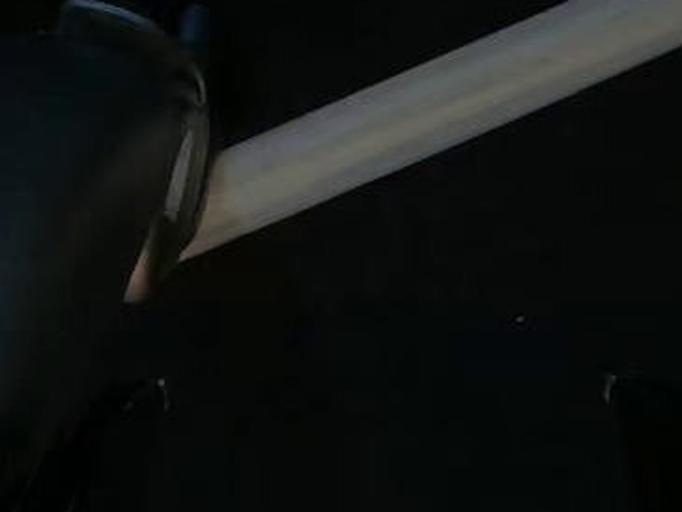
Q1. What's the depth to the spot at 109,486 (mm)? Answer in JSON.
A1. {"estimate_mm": 81}

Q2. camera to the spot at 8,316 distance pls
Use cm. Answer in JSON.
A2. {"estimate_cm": 8.4}

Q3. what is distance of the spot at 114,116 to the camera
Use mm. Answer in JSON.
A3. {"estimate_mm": 128}

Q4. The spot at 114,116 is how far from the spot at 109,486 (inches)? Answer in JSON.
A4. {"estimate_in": 2.7}

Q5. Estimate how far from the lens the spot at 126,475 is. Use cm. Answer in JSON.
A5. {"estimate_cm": 8.8}

